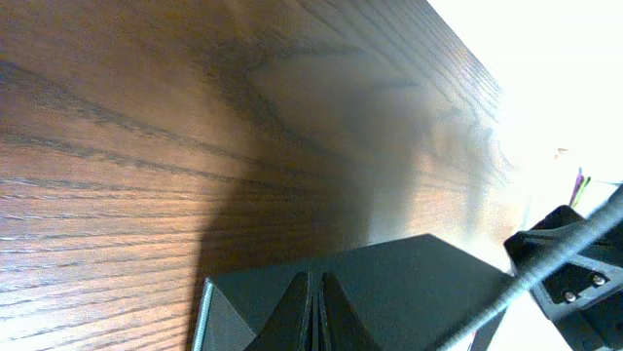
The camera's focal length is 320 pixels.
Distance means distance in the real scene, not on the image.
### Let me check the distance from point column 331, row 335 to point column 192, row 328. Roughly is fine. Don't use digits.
one hundred thirty-one millimetres

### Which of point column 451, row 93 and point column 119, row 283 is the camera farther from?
point column 451, row 93

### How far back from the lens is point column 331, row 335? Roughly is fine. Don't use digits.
fifty-nine millimetres

